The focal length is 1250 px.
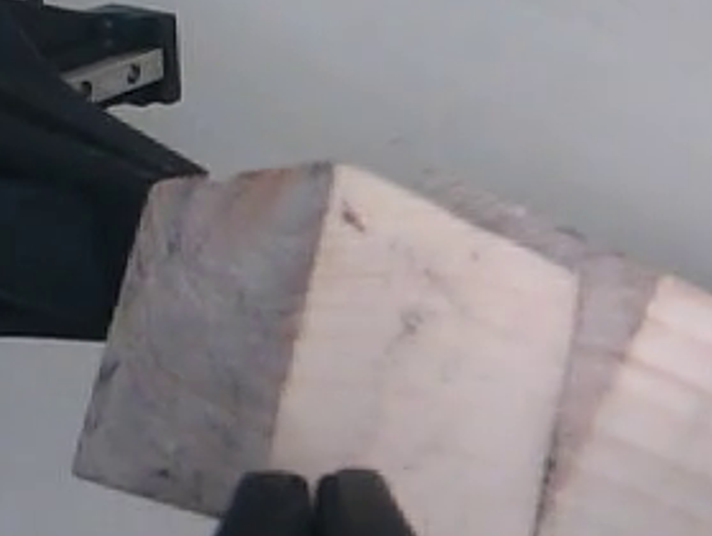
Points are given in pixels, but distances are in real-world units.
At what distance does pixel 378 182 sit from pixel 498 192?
0.333 metres

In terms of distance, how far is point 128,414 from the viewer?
15.2cm

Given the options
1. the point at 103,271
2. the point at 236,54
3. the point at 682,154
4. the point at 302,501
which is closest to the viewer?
the point at 302,501

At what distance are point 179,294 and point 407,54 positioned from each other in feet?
1.298

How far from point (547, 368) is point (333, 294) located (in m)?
0.032

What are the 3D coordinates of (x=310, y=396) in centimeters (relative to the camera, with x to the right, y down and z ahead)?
(-0.5, 1.3, 13.1)

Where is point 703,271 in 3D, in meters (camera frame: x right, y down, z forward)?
(0.104, 0.001, 0.383)

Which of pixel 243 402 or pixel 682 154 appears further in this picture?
pixel 682 154

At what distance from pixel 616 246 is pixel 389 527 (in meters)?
0.320

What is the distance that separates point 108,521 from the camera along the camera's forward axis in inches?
23.51

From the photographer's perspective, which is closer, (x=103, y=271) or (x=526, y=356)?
(x=526, y=356)

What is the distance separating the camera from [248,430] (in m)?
0.132

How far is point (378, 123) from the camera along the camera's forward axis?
532mm

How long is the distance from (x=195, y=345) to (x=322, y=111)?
1.422ft

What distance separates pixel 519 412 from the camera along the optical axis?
0.484 ft

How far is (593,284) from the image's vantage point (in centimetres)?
15.2

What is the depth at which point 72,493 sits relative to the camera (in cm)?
63.0

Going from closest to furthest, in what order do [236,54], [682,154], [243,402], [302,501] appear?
1. [302,501]
2. [243,402]
3. [682,154]
4. [236,54]

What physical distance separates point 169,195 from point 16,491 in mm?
555

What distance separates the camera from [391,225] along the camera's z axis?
135mm

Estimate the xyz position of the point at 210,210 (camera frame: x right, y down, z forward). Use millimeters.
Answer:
(-17, -7, 149)

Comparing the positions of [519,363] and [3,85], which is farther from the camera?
[3,85]

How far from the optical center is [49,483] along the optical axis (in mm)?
651
